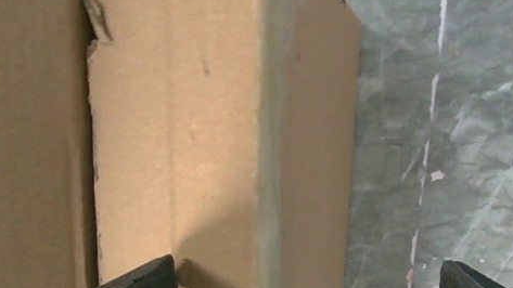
Query: What advance is still needed to bring the fingertips level with the box at column 163, row 143, in m? Return JSON.
Result: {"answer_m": 0.026}
Query: Which way to the box at column 163, row 143 from the tool tip, left or right? Return JSON.
Result: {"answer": "left"}
